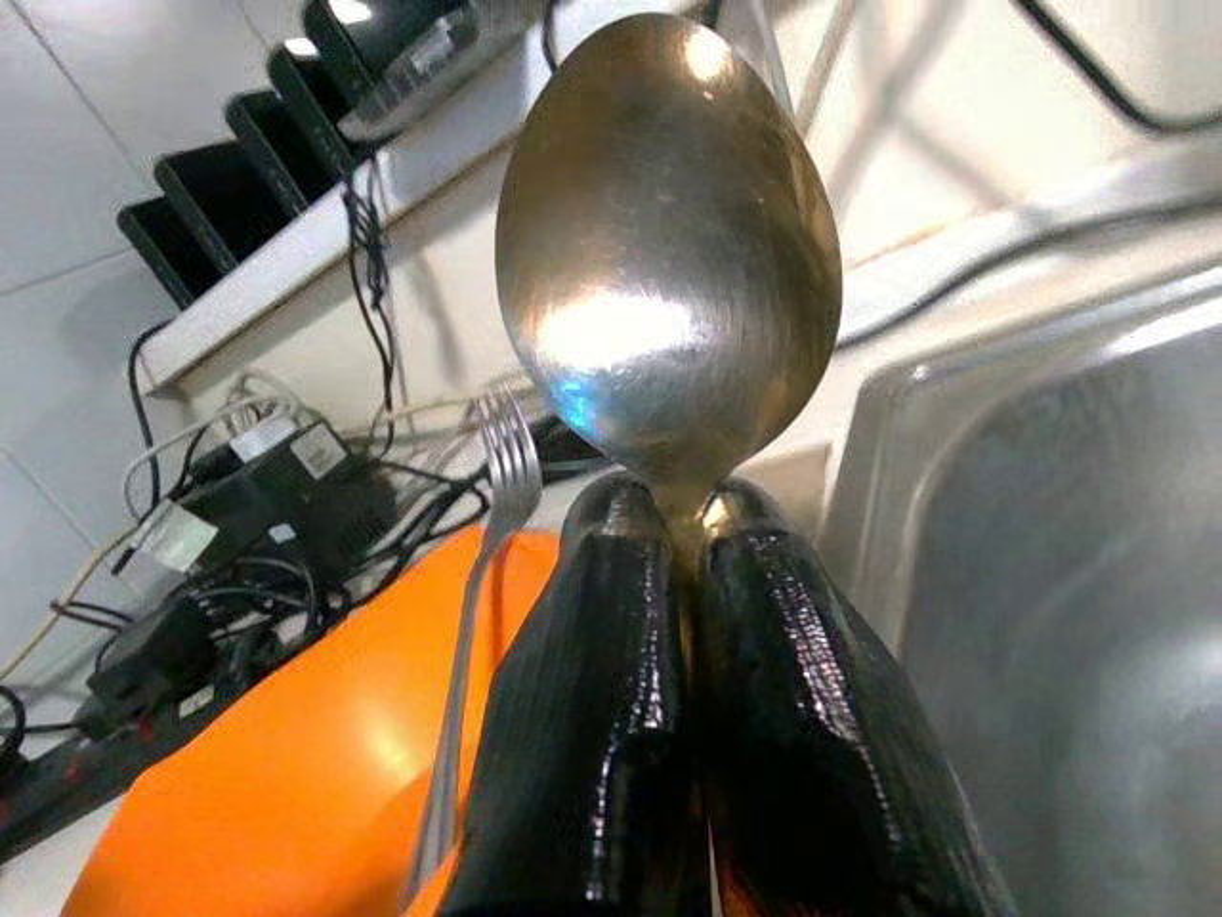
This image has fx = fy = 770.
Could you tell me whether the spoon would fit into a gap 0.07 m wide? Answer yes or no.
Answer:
yes
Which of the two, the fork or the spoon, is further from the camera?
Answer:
Farther: the fork
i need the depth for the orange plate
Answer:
Depth: 0.272 m.
